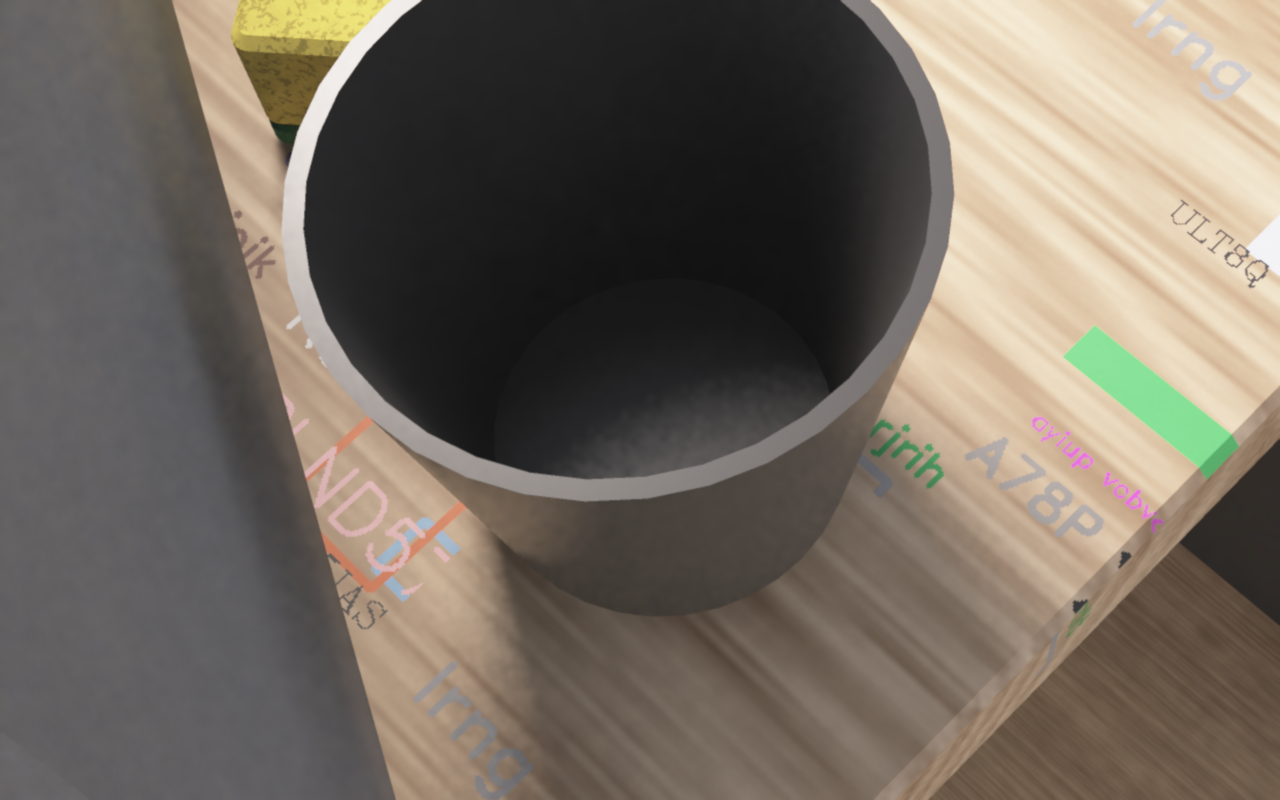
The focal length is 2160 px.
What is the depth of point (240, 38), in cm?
37.3
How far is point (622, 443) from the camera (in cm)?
36.6
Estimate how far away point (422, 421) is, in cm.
32.1
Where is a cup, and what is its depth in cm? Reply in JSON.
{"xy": [624, 269], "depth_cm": 37.5}
